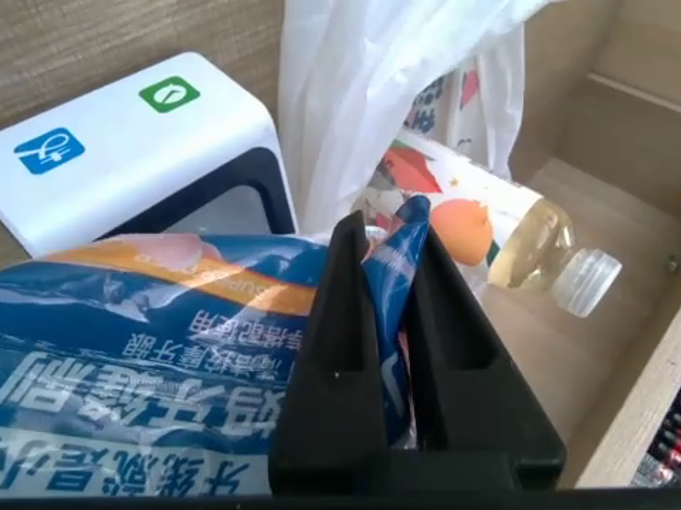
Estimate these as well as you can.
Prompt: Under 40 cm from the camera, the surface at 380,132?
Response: yes

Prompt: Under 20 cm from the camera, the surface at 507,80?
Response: no

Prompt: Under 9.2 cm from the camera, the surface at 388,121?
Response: no

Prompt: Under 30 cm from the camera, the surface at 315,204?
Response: yes

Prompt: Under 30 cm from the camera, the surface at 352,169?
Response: yes

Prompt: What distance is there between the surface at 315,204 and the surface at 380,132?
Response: Estimated: 47 mm.

